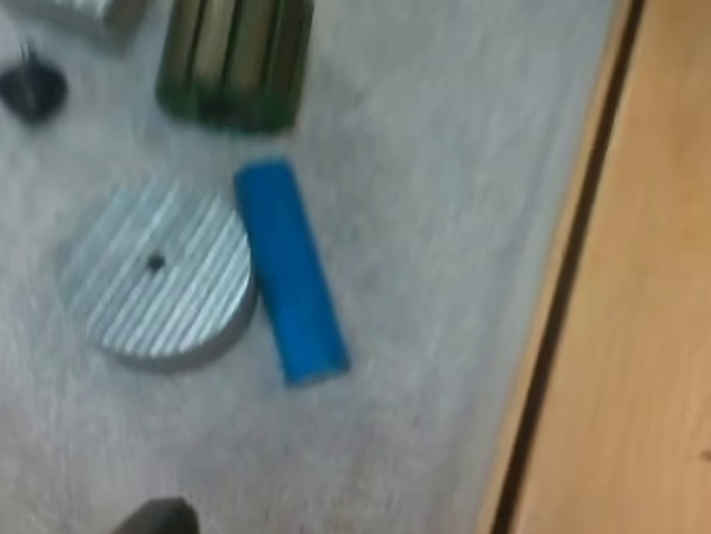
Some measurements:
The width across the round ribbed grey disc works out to 4.6 cm.
